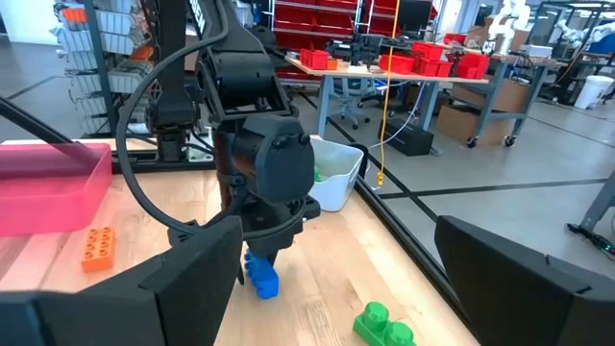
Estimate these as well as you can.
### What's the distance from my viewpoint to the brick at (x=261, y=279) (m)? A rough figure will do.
0.38m

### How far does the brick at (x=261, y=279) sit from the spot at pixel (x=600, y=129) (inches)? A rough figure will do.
243in

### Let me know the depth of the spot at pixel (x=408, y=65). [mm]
2654mm

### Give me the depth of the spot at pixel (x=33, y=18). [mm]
4379mm

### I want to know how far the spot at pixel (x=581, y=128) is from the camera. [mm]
4557mm

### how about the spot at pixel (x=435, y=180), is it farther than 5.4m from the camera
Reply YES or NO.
NO

